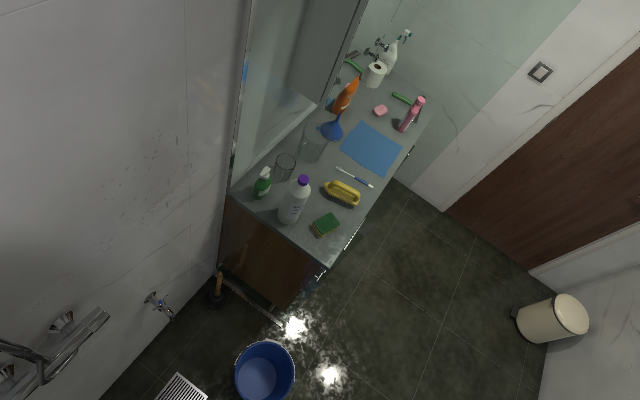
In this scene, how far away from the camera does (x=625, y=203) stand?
81.38 inches

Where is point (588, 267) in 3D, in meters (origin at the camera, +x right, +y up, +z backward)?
(1.843, -0.463, -2.465)

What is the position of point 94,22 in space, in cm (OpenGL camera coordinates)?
(-29.9, 23.5, -47.6)

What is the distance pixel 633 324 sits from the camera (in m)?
2.021

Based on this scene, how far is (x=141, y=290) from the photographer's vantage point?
1253mm

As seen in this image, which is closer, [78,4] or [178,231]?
[78,4]

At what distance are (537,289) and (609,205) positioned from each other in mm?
887

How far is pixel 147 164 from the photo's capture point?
0.794 metres

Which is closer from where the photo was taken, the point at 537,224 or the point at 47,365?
the point at 47,365

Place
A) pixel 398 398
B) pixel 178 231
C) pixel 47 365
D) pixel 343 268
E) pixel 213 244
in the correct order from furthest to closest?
pixel 343 268, pixel 398 398, pixel 213 244, pixel 178 231, pixel 47 365

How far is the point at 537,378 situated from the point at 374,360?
115.2 centimetres

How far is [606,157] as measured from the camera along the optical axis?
1962 mm

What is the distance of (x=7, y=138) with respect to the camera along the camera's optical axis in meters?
0.473

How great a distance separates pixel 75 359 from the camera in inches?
44.56

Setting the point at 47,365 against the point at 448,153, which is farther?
the point at 448,153

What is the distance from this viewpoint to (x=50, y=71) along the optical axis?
0.466m

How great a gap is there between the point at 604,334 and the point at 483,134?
4.575 feet

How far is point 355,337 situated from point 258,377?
23.76 inches

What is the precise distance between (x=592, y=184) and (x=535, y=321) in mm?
939

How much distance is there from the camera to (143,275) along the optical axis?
3.877ft

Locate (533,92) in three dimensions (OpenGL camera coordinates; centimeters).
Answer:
(114.9, 57.9, -193.4)

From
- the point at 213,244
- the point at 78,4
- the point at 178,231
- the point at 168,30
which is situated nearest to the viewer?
the point at 78,4

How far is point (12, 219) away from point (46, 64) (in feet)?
0.878
